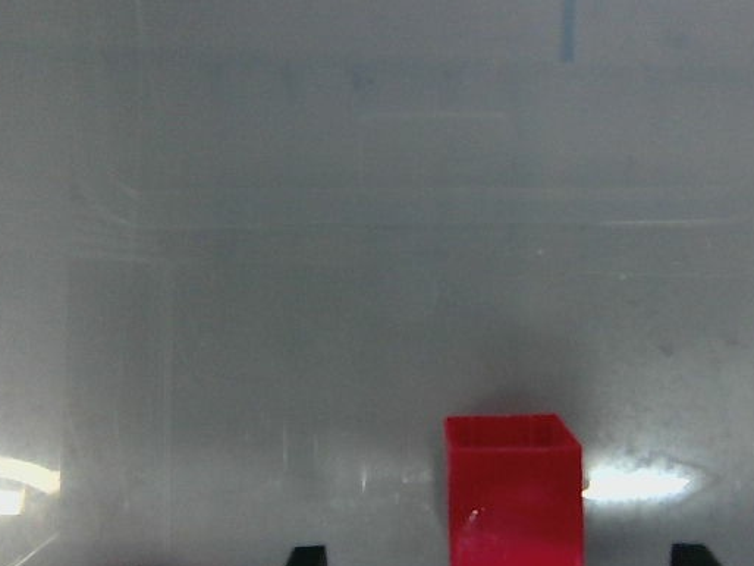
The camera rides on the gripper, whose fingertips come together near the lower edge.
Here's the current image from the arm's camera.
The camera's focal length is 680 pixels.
<question>Up or down in my own frame, to aim at the red block at (x=514, y=467)?</question>
<answer>up</answer>
